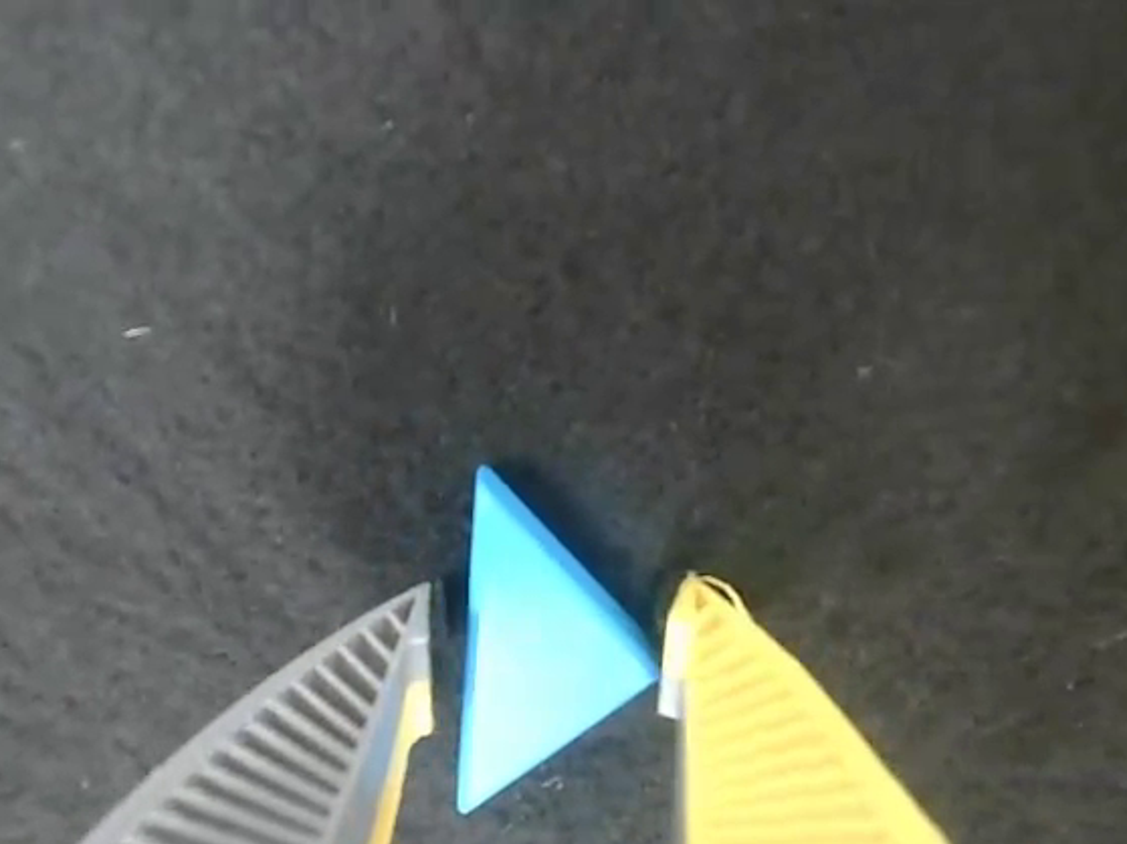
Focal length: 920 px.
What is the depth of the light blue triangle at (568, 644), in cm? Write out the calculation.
Actual size ≈ 2.2 cm
Endpoints: (466, 638), (651, 649)
Size in pixels = √((651 − 466)² + (649 − 638)²) = 185 px
Distance = focal length × actual size / size in pixels = 920 × 2.2 / 185 = 10.9 cm
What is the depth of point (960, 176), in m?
0.094
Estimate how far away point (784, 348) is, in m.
0.102
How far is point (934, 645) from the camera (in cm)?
11.6
